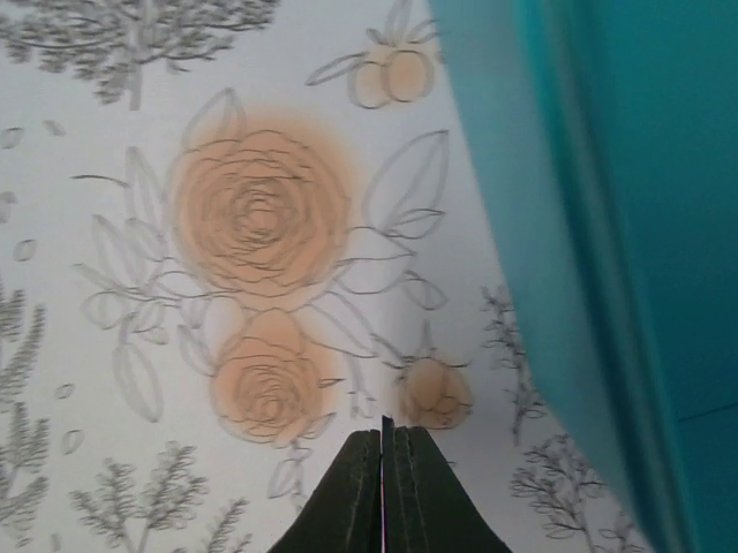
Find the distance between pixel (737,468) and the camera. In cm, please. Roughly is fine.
It's roughly 11 centimeters from the lens.
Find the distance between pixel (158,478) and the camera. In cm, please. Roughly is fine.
It's roughly 12 centimeters from the lens.
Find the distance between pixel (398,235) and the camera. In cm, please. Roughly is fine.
It's roughly 11 centimeters from the lens.
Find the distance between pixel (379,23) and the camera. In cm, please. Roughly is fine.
It's roughly 10 centimeters from the lens.
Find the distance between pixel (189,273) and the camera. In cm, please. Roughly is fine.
It's roughly 11 centimeters from the lens.
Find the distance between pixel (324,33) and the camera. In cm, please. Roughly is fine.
It's roughly 10 centimeters from the lens.
